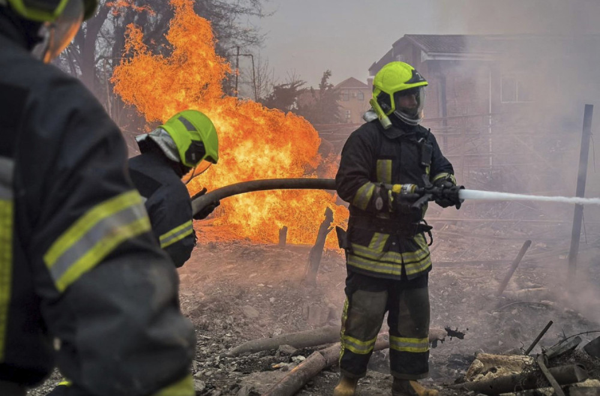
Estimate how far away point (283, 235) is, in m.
8.742
